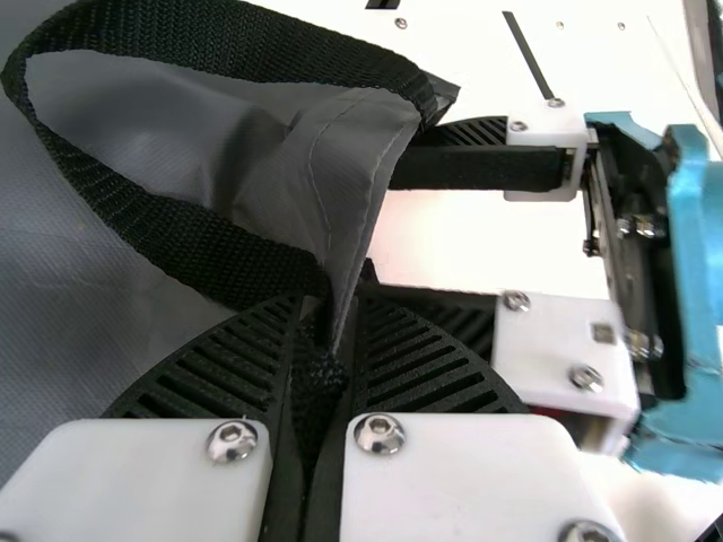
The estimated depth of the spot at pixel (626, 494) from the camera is 39 centimeters.
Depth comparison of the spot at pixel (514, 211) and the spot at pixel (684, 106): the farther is the spot at pixel (684, 106).
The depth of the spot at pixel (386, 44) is 43 centimeters.
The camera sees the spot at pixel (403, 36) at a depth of 44 centimeters.
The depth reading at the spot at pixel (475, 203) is 42 centimeters.
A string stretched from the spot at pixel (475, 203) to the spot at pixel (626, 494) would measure 30 centimeters.
